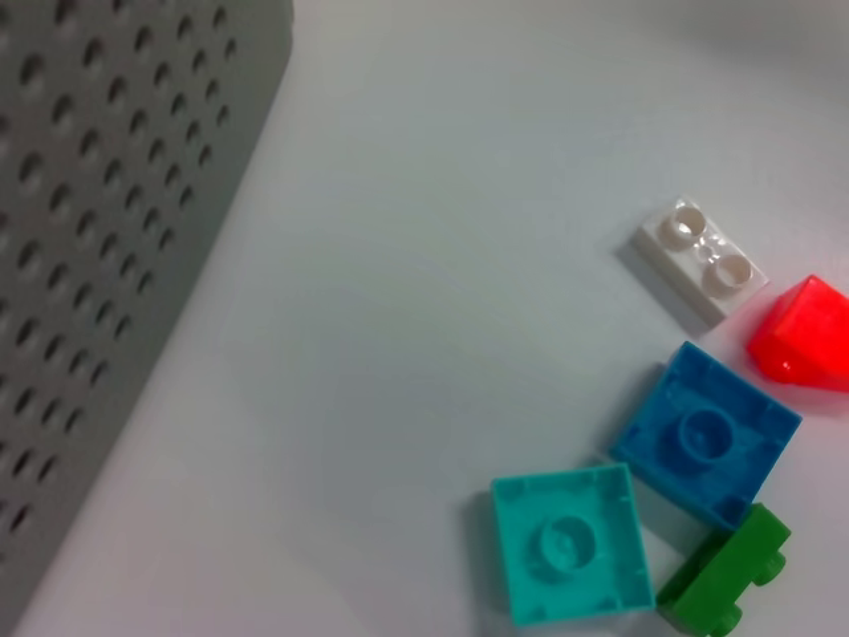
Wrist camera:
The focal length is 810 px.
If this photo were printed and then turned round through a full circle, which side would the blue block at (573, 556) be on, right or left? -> right
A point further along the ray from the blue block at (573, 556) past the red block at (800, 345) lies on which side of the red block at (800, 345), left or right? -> right
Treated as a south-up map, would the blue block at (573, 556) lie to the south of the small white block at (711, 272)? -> no
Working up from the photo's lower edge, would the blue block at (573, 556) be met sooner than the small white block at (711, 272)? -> yes
